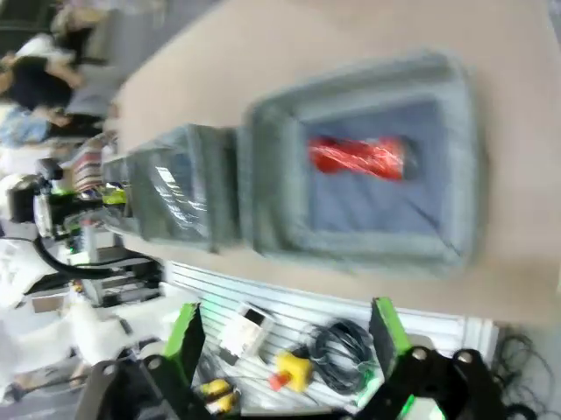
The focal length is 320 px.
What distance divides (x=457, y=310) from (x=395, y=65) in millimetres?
283

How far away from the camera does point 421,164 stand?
336mm

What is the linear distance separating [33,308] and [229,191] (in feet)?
10.306

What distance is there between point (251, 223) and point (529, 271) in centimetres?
35.6

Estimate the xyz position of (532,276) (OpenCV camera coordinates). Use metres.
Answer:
(0.271, 0.066, 0.258)

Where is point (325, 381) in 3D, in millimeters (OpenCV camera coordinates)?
(96, 351, 602)

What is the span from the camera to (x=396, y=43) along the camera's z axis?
0.340 metres

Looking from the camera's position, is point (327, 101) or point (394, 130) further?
point (327, 101)

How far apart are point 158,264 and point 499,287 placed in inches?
100.39

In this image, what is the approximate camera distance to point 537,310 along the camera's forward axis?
25.2 cm

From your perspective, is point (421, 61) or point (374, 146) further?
point (374, 146)

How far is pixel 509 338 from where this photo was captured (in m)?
0.907

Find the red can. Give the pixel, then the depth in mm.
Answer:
[355, 157], 351 mm

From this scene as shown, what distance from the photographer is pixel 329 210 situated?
434mm

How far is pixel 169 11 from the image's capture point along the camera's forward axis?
2464 millimetres

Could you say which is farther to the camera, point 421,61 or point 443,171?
point 443,171

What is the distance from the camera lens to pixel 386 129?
36.2cm

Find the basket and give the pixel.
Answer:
(273, 175)

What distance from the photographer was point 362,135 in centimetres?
38.7
